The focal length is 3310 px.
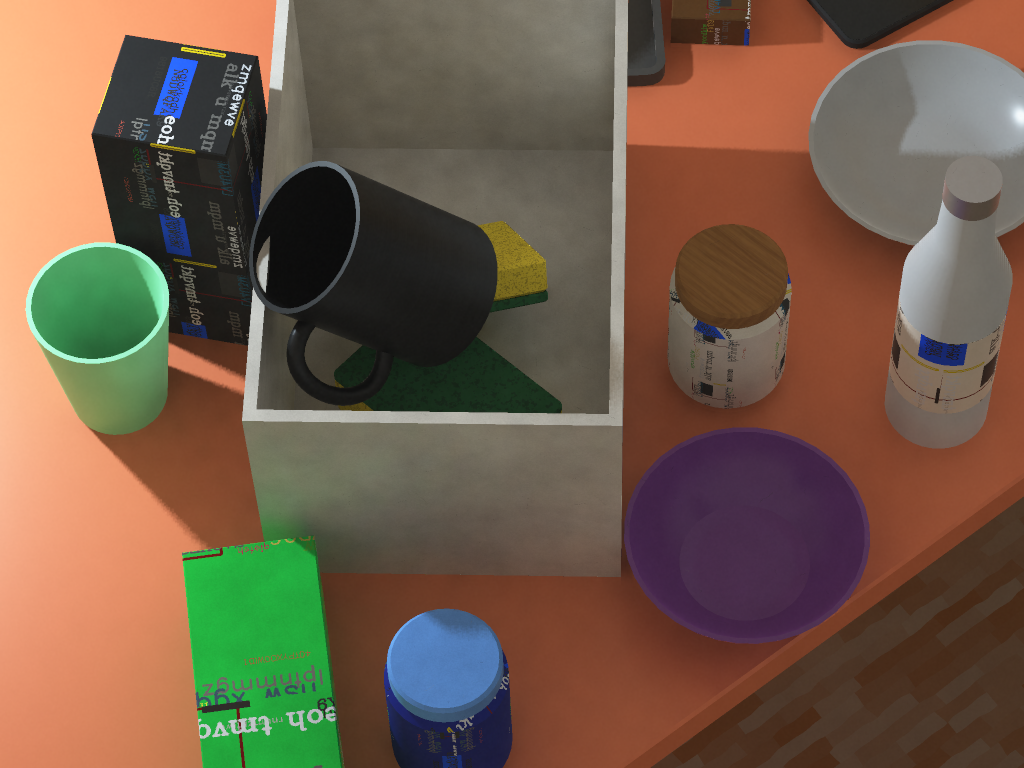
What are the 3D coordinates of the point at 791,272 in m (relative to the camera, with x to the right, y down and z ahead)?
(0.167, -0.067, 1.980)

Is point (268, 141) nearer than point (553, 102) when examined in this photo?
Yes

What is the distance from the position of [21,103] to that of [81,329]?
7.89 inches

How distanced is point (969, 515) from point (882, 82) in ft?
0.971

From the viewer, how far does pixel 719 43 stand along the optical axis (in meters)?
2.067

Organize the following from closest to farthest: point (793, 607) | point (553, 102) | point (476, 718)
point (476, 718) < point (793, 607) < point (553, 102)

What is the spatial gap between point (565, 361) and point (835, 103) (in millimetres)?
238

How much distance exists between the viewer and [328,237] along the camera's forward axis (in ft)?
5.988

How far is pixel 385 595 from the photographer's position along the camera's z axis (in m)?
1.875

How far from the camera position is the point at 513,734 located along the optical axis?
1.828 m

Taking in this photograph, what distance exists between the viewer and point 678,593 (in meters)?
1.860

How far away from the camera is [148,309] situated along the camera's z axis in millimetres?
1912

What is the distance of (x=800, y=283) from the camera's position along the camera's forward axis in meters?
1.976

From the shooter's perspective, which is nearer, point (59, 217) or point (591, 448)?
point (591, 448)

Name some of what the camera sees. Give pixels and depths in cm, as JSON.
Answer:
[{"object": "box", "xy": [187, 174], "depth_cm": 181.6}, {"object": "bottle", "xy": [951, 314], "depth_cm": 179.5}]

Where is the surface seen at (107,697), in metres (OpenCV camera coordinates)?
(-0.226, 0.175, 1.846)

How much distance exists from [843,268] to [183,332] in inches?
15.60

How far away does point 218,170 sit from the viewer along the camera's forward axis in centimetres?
180.6
